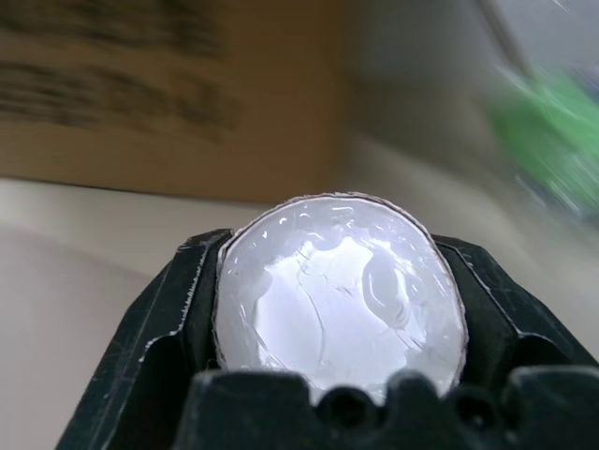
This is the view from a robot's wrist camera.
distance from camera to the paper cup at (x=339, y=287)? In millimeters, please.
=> 79 millimeters
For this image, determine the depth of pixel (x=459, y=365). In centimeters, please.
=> 6.4 centimeters
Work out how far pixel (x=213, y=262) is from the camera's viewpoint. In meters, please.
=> 0.078 meters
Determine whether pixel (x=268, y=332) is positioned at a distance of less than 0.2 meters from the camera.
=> Yep
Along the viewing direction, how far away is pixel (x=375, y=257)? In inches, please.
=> 3.2 inches
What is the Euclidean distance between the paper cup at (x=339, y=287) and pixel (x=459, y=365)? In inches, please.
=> 1.1 inches
